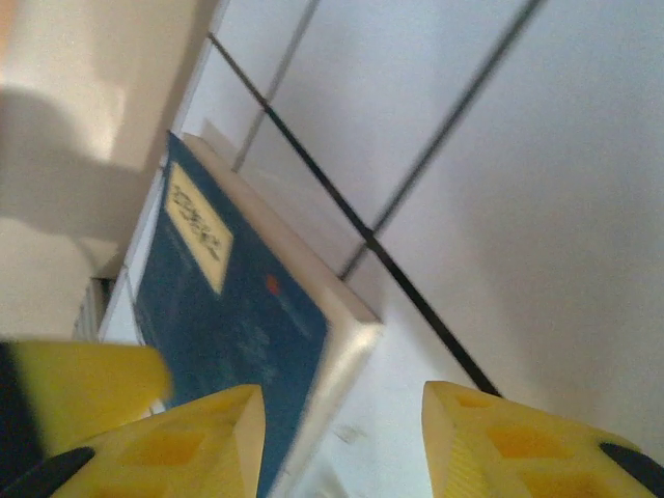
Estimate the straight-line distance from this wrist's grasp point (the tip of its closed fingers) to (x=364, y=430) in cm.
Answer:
3.7

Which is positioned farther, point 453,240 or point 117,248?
point 117,248

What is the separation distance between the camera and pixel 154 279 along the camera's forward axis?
25.1 centimetres

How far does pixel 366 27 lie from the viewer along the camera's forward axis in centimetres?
14.4

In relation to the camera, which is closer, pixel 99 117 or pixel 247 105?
pixel 247 105

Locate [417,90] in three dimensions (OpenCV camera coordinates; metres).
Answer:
(0.026, -0.049, 0.124)

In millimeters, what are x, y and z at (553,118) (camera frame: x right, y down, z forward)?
(50, -30, 92)

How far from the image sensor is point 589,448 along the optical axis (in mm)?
61

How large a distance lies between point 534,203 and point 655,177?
0.073 ft

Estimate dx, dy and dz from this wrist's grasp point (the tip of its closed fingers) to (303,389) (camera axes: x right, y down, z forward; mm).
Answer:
(-11, 7, 33)

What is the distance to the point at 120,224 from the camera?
1.373 feet

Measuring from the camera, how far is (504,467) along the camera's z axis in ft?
0.19

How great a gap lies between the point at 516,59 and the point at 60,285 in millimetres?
487

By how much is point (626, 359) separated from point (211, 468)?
0.250ft

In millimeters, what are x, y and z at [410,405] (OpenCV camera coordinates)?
(22, 42, 113)

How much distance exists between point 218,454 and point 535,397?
0.07 m

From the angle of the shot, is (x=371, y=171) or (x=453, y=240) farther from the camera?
(x=371, y=171)

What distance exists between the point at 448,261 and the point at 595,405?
1.77 inches

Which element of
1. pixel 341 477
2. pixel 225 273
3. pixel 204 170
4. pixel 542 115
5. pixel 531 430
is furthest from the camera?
pixel 204 170

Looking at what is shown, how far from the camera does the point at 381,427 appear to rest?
0.12 metres

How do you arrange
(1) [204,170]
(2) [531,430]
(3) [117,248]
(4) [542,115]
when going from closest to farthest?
1. (2) [531,430]
2. (4) [542,115]
3. (1) [204,170]
4. (3) [117,248]

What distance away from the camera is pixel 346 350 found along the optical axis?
12.0cm

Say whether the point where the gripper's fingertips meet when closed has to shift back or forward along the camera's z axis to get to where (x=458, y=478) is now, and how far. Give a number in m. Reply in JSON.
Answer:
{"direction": "back", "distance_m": 0.026}

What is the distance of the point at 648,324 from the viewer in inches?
2.94

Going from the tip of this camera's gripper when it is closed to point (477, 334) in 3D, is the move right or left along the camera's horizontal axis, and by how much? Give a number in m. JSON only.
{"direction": "right", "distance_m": 0.034}

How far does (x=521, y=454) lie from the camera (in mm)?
73
